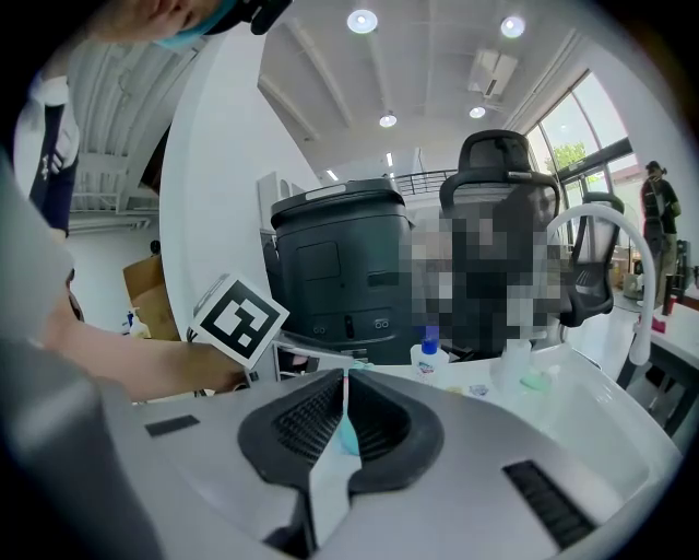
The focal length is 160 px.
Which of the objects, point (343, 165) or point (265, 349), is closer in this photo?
point (265, 349)

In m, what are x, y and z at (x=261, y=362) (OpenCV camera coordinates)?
(-0.081, 0.072, 0.133)

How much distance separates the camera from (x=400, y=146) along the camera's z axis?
4.333 m

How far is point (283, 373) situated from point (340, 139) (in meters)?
5.937

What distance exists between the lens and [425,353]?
28.0cm

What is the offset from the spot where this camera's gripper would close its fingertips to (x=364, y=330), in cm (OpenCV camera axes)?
(5.9, 11.6, 47.1)

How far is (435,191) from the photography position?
15.165ft

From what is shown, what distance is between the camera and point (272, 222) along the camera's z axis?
1.826 ft

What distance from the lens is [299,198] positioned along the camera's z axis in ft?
1.559

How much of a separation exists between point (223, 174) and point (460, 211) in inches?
28.11

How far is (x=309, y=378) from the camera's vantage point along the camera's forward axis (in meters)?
0.087

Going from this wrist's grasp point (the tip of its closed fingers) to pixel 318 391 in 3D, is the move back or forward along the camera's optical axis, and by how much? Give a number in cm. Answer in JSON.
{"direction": "back", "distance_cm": 3.1}

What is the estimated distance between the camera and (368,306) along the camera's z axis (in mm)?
564

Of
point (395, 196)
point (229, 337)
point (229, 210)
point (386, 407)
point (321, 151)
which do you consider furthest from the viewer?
point (321, 151)

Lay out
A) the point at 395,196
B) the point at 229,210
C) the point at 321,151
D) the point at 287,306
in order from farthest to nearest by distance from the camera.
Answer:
1. the point at 321,151
2. the point at 287,306
3. the point at 395,196
4. the point at 229,210

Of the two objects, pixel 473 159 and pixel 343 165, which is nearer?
pixel 473 159

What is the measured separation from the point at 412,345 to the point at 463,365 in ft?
0.832

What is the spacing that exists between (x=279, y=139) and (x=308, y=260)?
7.816ft

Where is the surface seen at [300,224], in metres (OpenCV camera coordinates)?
(-0.173, -0.209, 0.551)

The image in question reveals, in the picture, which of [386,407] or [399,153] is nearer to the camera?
[386,407]

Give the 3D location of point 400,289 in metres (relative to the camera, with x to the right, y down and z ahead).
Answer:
(0.174, 0.019, 0.554)

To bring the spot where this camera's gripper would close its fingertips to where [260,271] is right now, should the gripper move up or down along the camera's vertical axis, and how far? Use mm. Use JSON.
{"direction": "up", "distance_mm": 90}

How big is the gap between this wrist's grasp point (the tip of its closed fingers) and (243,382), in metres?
0.109

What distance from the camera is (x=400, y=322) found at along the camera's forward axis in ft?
1.853

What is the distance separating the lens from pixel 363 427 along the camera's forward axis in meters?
0.079

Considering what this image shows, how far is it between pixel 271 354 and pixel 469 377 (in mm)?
405

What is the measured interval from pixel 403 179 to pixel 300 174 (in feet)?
13.880
